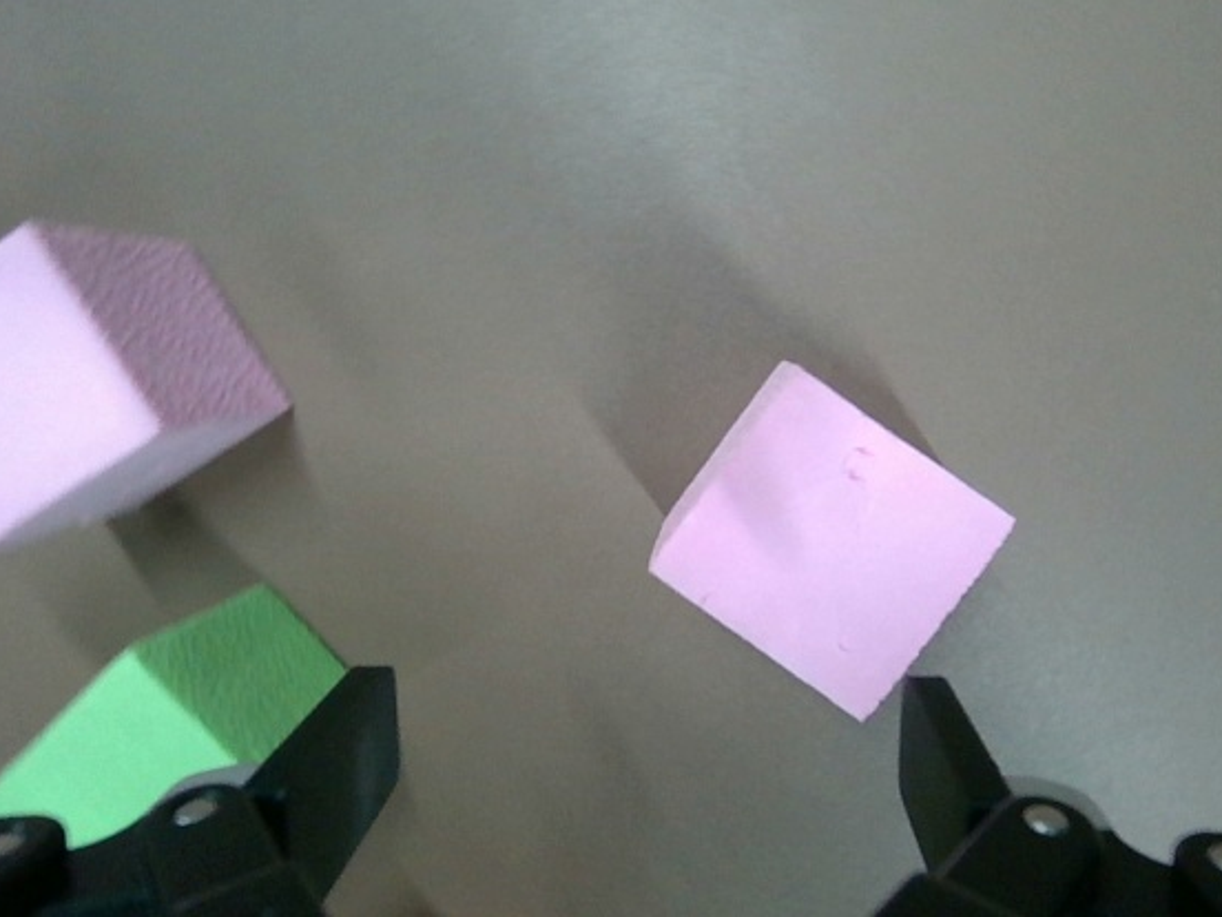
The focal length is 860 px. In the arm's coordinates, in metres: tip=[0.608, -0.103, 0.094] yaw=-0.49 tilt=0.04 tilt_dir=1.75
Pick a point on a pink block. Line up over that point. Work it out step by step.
Pink block: at (822, 539)
Where the gripper would land: (679, 579)
Gap right in the picture ≈ 0.037 m
Gap up in the picture ≈ 0.026 m
Picture right, in the arm's axes = (cos(yaw), sin(yaw)) = (cos(-0.49), sin(-0.49)) = (0.882, -0.471)
Picture up, in the arm's axes = (-sin(yaw), cos(yaw)) = (0.471, 0.882)
Move = gap right × picture right + gap up × picture up = 0.037 × (0.882, -0.471) + 0.026 × (0.471, 0.882) = (0.045, 0.006) m
Goal = tip + move = (0.608, -0.103) + (0.045, 0.006) = (0.653, -0.097) m
Length of the move = √(0.045² + 0.006²) = 0.045 m
Lined up already (within 0.02 m)? 0.045 ≥ 0.02, so no
